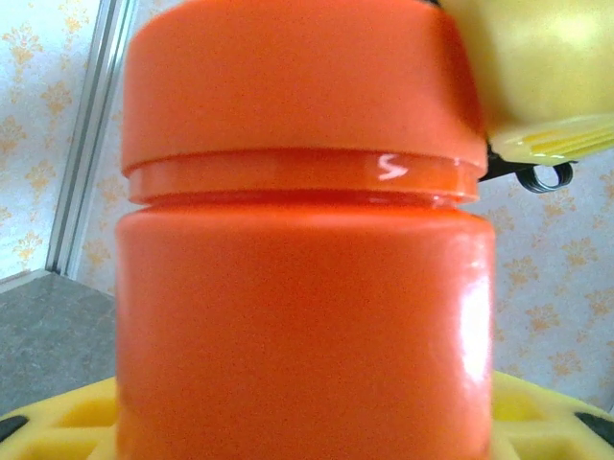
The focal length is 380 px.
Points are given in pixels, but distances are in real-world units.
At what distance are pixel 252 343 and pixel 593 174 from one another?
2.327ft

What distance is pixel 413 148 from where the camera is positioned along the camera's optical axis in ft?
0.151

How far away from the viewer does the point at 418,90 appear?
4.6 centimetres

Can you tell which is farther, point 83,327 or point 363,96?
point 83,327

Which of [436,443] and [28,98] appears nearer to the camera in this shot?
[436,443]

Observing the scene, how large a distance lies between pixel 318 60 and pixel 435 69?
1.5 cm

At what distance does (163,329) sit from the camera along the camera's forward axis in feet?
0.164

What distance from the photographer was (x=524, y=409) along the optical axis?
2.51 inches

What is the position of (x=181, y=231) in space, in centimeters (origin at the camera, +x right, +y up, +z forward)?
(-1.5, 0.0, 4.8)

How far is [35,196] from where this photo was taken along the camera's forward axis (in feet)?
1.975

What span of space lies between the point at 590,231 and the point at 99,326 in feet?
2.544

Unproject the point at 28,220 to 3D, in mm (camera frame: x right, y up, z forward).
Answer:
(-445, 16, 607)

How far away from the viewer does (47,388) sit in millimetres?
423

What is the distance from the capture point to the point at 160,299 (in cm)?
5.0

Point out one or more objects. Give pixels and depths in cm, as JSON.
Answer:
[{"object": "cap", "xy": [297, 86], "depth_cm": 4.5}]

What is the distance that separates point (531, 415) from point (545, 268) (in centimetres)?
66.3

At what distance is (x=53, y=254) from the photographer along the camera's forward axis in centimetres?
68.1
